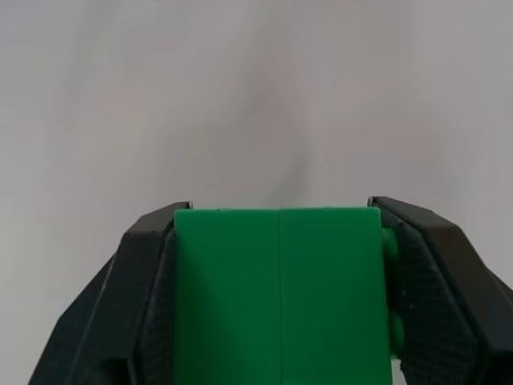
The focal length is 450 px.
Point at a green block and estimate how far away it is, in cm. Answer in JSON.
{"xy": [336, 327], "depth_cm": 7.8}
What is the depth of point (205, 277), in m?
0.080
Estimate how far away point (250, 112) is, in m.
0.152
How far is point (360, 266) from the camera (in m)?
0.080
